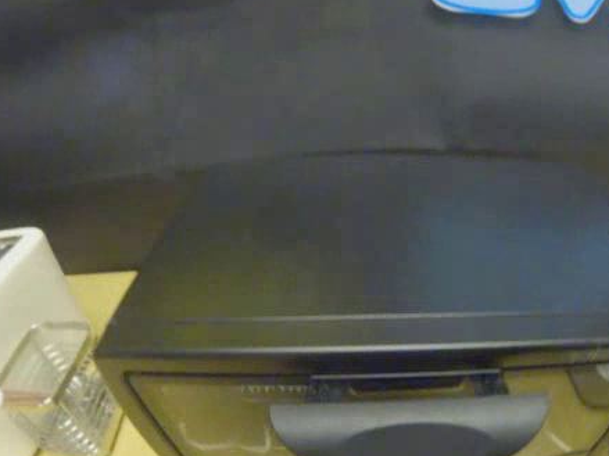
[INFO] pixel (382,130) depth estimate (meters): 0.513
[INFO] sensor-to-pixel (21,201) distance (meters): 0.585
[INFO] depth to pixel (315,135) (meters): 0.519
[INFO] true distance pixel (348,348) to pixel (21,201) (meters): 0.640
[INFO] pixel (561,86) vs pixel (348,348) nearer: pixel (348,348)
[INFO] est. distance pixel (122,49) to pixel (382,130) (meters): 0.337
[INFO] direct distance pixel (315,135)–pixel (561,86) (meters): 0.304
